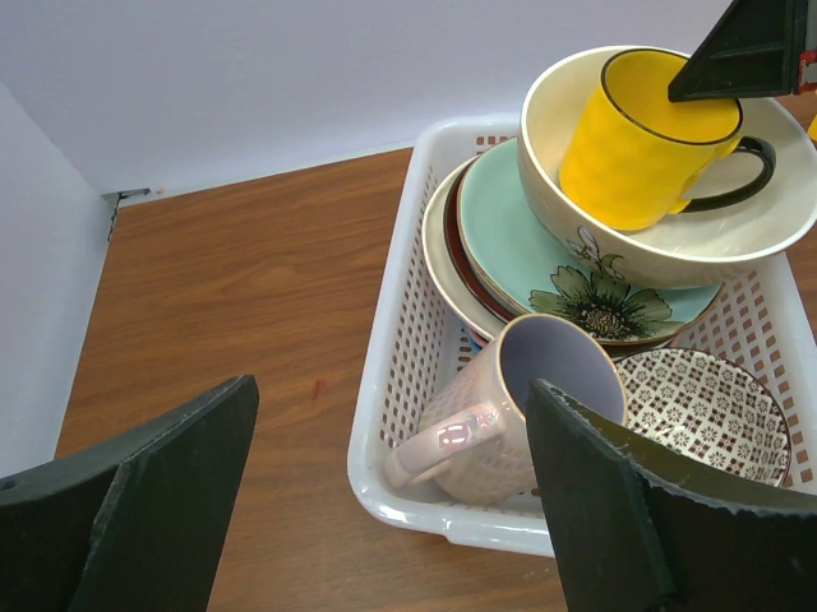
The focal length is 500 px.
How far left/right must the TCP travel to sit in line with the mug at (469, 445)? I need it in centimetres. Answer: 3.5cm right.
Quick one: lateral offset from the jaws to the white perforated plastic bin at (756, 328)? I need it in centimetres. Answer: 23.0cm right.
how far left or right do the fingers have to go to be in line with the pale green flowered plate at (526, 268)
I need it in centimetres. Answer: 8.7cm right.
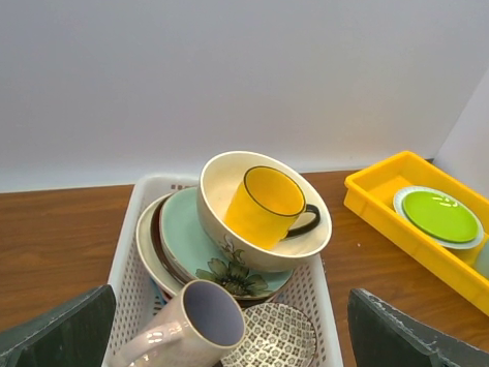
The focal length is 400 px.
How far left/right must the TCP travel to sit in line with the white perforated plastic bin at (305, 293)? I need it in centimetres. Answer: 8.1cm right.
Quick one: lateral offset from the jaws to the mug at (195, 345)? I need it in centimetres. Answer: 4.7cm left.
